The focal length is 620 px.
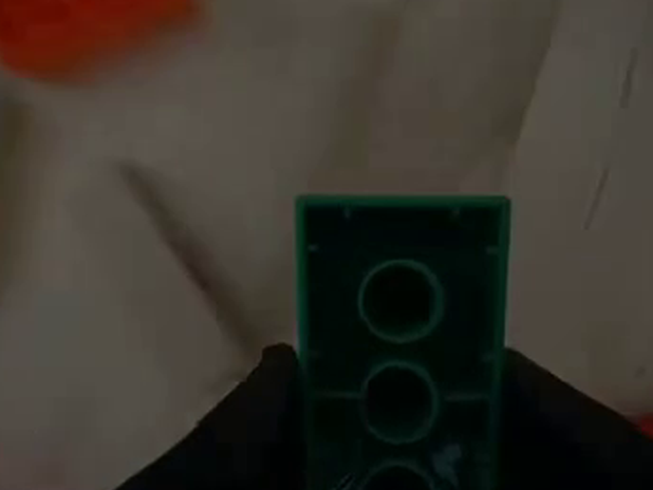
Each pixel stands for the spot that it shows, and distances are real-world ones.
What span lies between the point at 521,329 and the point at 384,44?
102mm

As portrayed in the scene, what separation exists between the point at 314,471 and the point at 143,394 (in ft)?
0.460

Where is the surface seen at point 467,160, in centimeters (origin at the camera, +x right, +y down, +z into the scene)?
(4.6, -2.7, 19.8)

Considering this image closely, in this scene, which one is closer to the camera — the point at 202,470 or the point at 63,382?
the point at 202,470

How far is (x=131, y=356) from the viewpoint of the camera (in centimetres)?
21.7

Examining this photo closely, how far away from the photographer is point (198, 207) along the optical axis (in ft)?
0.697

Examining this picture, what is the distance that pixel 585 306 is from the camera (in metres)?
0.192

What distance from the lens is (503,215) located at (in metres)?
0.090

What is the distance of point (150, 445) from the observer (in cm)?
21.6

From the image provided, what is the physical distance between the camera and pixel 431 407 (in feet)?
0.298

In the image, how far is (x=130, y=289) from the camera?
214 mm

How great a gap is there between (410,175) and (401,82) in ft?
0.100

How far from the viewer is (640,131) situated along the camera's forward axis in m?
0.190

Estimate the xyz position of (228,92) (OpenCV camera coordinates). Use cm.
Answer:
(-3.3, -5.1, 21.1)

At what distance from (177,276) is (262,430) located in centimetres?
14.0

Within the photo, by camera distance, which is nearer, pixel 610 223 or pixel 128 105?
pixel 610 223

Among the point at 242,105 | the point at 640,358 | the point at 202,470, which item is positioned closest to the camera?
the point at 202,470
